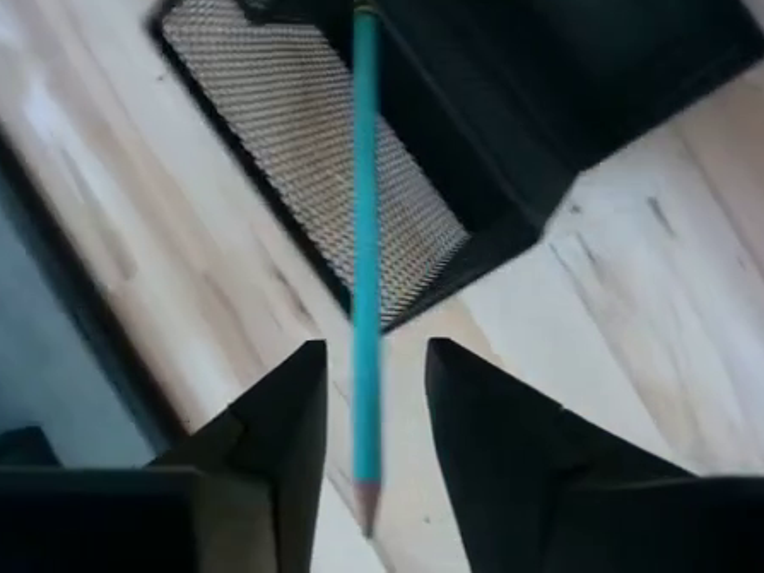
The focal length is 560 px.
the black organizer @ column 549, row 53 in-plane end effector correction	6.3 cm right, 6.1 cm up
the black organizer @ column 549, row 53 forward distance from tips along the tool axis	10.2 cm
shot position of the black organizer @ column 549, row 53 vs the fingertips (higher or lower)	higher
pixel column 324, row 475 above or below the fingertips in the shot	below
